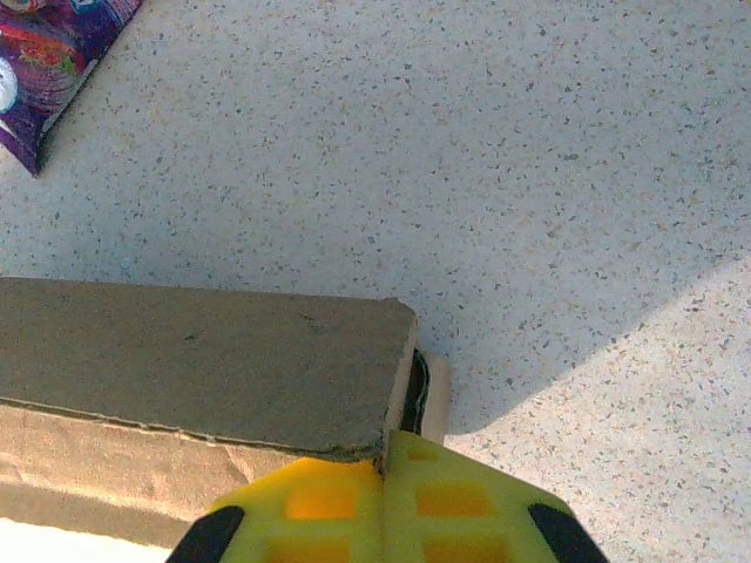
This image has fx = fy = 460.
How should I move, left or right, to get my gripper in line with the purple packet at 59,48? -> Left
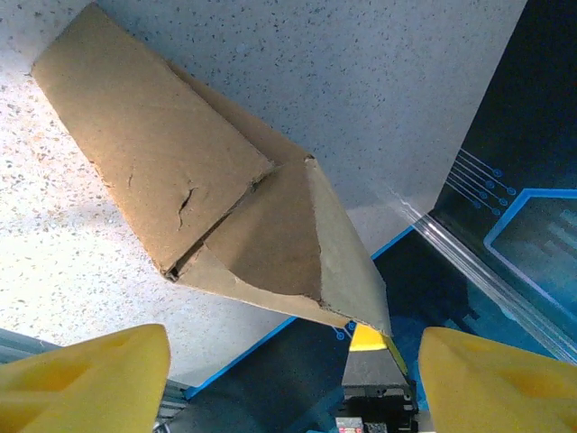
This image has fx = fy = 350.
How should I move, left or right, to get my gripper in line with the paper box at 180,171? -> Left
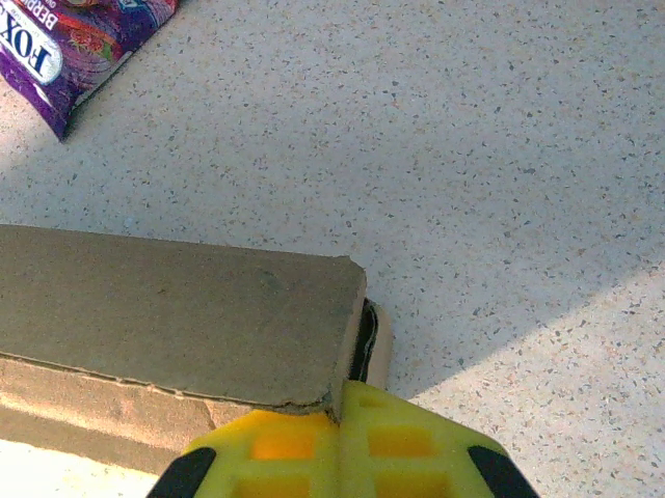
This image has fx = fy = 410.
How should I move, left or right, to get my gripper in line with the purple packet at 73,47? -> Left
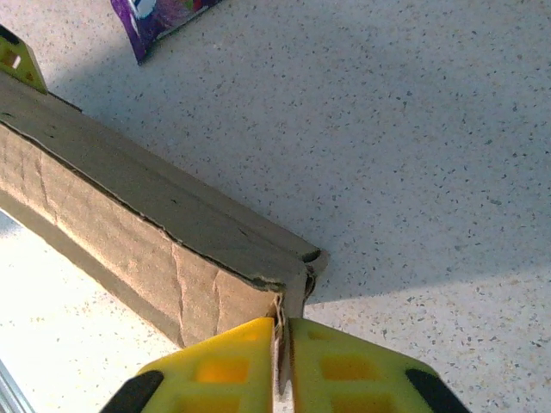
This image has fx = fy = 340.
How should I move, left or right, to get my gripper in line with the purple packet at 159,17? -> Left
